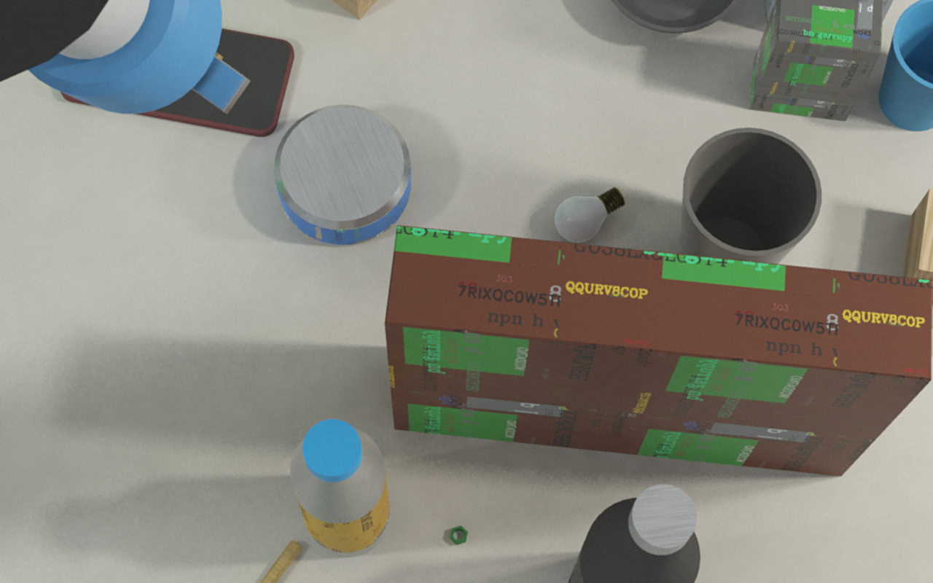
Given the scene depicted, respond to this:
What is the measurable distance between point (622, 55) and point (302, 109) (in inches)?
8.41

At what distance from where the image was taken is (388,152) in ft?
3.509

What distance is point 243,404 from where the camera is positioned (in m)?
1.050

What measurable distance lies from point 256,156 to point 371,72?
0.095m

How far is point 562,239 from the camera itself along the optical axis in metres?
1.089

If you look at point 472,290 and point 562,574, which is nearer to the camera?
point 472,290

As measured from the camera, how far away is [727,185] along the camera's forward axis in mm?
1056

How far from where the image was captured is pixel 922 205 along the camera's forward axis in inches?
42.07

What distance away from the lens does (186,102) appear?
110.9cm

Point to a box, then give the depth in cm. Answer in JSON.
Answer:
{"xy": [650, 350], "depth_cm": 85.2}

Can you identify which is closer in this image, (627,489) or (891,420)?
(891,420)

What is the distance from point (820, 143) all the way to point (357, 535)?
1.317 feet

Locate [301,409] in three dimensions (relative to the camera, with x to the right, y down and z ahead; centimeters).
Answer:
(-10.1, 7.2, 104.9)

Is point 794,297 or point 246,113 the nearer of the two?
point 794,297

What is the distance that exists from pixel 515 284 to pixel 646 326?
6.9 cm

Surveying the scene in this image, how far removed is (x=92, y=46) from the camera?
0.657m

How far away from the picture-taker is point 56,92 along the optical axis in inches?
44.05

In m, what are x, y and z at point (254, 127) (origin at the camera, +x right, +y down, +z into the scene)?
(-0.136, -0.106, 1.103)
